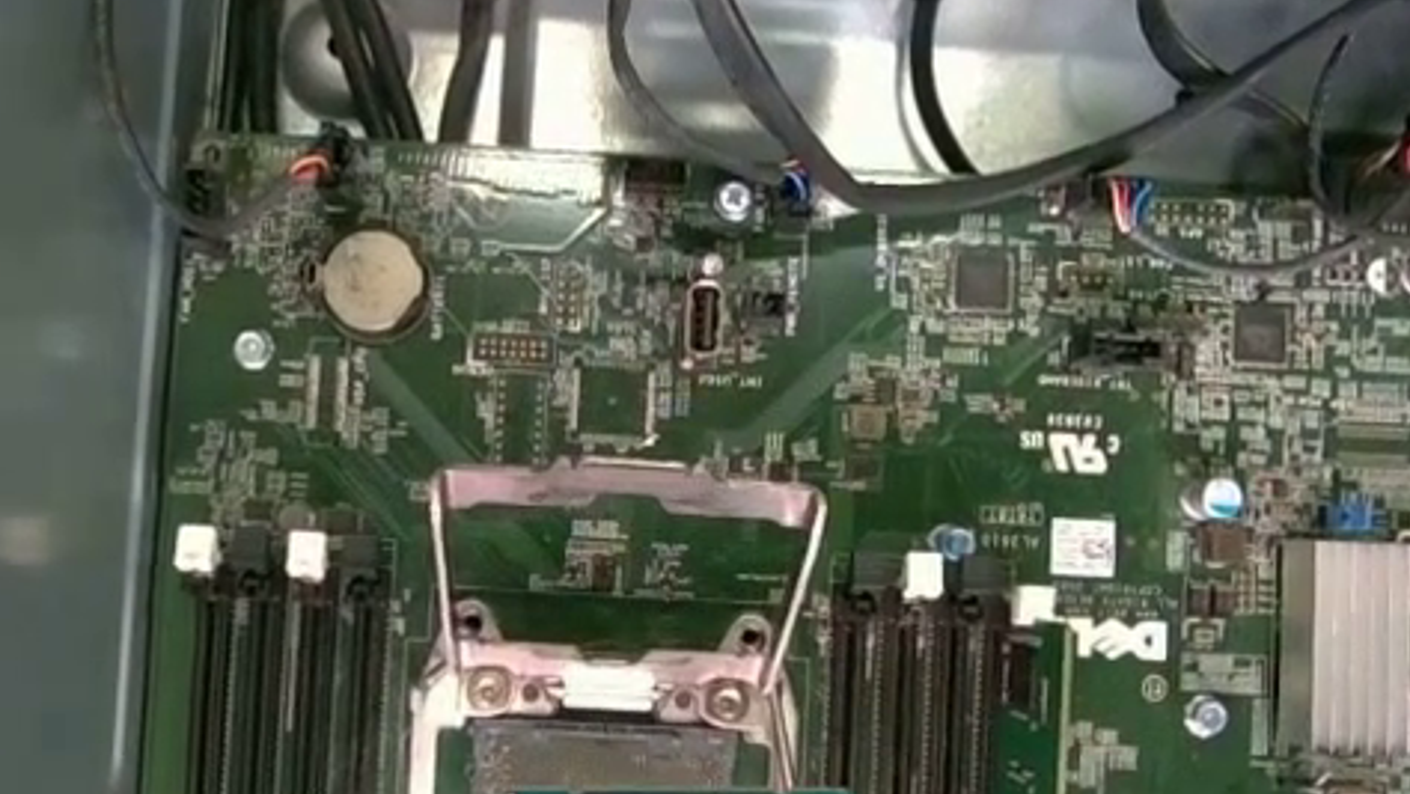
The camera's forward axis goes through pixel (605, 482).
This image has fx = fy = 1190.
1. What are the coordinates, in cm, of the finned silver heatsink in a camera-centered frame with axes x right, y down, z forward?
(15.5, 3.1, 22.7)
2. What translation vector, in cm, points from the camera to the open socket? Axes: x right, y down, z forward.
(0.3, 5.2, 23.0)
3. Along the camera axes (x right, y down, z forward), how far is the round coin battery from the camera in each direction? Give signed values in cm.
(-4.6, -3.9, 23.1)
